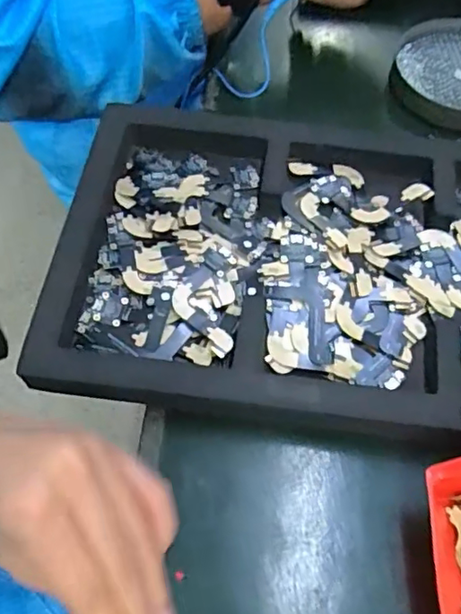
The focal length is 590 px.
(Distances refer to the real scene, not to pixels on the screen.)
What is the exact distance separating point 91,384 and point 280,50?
0.371m

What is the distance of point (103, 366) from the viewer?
332 millimetres

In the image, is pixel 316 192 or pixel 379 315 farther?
pixel 316 192

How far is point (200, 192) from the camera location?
417 mm

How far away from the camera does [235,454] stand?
0.335 meters

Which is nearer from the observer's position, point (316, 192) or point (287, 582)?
point (287, 582)

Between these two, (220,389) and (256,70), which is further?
(256,70)

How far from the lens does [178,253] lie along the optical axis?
0.385 meters

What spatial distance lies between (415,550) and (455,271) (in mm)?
178

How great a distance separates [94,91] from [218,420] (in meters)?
0.272

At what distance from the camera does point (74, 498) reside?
244 mm

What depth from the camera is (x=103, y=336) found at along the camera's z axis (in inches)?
14.24

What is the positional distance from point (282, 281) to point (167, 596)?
196 mm

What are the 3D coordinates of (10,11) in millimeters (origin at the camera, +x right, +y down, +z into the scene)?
(-152, -203, 422)

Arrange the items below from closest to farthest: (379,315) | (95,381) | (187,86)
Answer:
(95,381) < (379,315) < (187,86)

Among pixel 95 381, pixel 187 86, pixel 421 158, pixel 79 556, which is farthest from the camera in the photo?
pixel 187 86

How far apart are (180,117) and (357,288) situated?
177 millimetres

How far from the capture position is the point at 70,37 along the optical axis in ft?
1.424

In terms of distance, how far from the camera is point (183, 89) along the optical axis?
0.510 m

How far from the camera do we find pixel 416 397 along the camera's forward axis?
1.062ft

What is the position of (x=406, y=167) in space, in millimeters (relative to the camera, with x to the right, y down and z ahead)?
(125, -98, 422)

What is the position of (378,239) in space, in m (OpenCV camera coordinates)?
(0.099, -0.044, 0.395)

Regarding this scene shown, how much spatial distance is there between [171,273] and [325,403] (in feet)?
0.425
